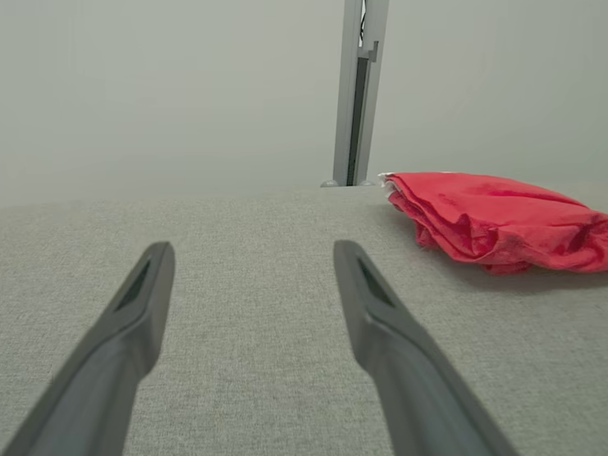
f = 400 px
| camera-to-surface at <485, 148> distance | 84.4 centimeters |
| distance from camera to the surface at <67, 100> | 69.5 centimeters |
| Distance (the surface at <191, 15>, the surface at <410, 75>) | 40.6 centimeters |
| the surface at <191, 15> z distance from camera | 66.3 centimeters |
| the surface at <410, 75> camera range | 75.8 centimeters |
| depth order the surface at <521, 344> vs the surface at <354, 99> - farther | the surface at <354, 99> |
